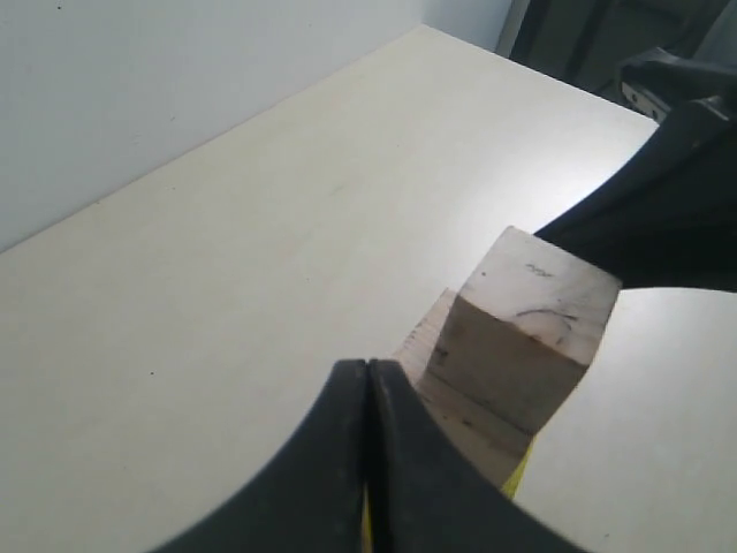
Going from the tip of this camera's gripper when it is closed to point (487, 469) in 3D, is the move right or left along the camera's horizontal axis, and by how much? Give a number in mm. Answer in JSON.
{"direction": "right", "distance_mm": 36}

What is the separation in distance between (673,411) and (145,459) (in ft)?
1.25

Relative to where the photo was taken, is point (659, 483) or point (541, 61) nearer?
point (659, 483)

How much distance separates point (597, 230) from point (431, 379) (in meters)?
0.07

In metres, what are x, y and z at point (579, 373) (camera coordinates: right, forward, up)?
(0.059, 0.158, -0.034)

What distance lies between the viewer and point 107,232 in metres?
0.47

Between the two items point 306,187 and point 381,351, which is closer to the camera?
point 381,351

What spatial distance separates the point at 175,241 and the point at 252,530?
1.450 feet

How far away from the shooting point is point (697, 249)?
171 millimetres

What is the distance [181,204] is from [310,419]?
453mm

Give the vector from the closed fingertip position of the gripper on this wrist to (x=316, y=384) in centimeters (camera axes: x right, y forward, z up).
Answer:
(-3.7, 28.0, -6.2)

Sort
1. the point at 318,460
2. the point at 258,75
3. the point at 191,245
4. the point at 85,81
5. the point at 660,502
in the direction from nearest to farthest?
the point at 318,460 < the point at 660,502 < the point at 85,81 < the point at 191,245 < the point at 258,75

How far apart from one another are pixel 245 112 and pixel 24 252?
269 millimetres

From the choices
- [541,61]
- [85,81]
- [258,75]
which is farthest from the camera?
[541,61]

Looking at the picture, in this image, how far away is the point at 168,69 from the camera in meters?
0.49

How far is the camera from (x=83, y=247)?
455 mm

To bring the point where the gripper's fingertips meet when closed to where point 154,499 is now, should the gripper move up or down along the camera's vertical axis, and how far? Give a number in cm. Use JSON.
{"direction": "down", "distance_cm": 11.0}

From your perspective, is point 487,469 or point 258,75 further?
point 258,75

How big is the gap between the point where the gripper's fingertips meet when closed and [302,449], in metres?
0.04

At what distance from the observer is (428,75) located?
0.79 m

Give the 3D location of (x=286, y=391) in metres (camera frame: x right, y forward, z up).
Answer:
(-0.055, 0.391, -0.097)

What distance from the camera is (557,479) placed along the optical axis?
381 mm

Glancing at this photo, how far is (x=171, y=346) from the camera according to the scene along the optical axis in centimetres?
40.2

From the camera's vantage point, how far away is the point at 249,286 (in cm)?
45.4

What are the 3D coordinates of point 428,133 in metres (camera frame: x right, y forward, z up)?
(0.075, 0.681, 0.142)

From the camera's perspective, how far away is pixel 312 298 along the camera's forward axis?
457 mm

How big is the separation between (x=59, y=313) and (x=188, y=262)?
0.10 m
